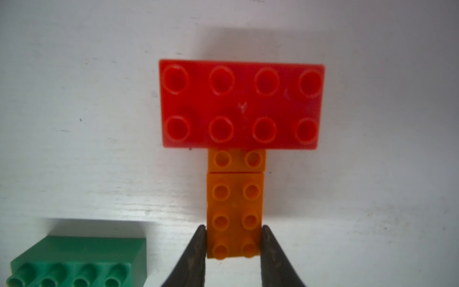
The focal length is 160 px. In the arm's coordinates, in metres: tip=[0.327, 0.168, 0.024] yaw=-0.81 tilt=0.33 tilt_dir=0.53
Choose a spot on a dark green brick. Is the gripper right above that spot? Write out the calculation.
Dark green brick: pixel (79, 256)
Going straight down, the gripper lands at: (231, 234)
Offset right in the picture ≈ -0.088 m
Offset up in the picture ≈ -0.011 m
Picture right, in the arm's axes = (cos(yaw), sin(yaw)) = (cos(-0.81), sin(-0.81)) = (0.689, -0.724)
Picture up, in the arm's axes = (-sin(yaw), cos(yaw)) = (0.724, 0.689)
Move = offset right · picture right + offset up · picture up = -0.088 · (0.689, -0.724) + (-0.011) · (0.724, 0.689) = (-0.069, 0.056) m
Goal = tip + move = (0.327, 0.168) + (-0.069, 0.056) = (0.258, 0.224) m
Distance to move = √((-0.069)² + 0.056²) = 0.089 m
Lined up (within 0.02 m)? 0.089 ≥ 0.02, so no
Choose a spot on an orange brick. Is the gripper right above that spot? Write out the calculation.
Orange brick: pixel (234, 199)
Going straight down, the gripper lands at: (231, 234)
Offset right in the picture ≈ 0.002 m
Offset up in the picture ≈ 0.023 m
Picture right, in the arm's axes = (cos(yaw), sin(yaw)) = (cos(-0.81), sin(-0.81)) = (0.689, -0.724)
Picture up, in the arm's axes = (-sin(yaw), cos(yaw)) = (0.724, 0.689)
Move = offset right · picture right + offset up · picture up = 0.002 · (0.689, -0.724) + 0.023 · (0.724, 0.689) = (0.018, 0.014) m
Goal = tip + move = (0.327, 0.168) + (0.018, 0.014) = (0.345, 0.182) m
Distance to move = √(0.018² + 0.014²) = 0.023 m
Lined up (within 0.02 m)? 0.023 ≥ 0.02, so no
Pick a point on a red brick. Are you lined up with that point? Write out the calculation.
Red brick: pixel (242, 104)
Going straight down, the gripper lands at: (231, 234)
Offset right in the picture ≈ 0.002 m
Offset up in the picture ≈ 0.069 m
Picture right, in the arm's axes = (cos(yaw), sin(yaw)) = (cos(-0.81), sin(-0.81)) = (0.689, -0.724)
Picture up, in the arm's axes = (-sin(yaw), cos(yaw)) = (0.724, 0.689)
Move = offset right · picture right + offset up · picture up = 0.002 · (0.689, -0.724) + 0.069 · (0.724, 0.689) = (0.051, 0.046) m
Goal = tip + move = (0.327, 0.168) + (0.051, 0.046) = (0.378, 0.214) m
Distance to move = √(0.051² + 0.046²) = 0.069 m
Lined up (within 0.02 m)? 0.069 ≥ 0.02, so no
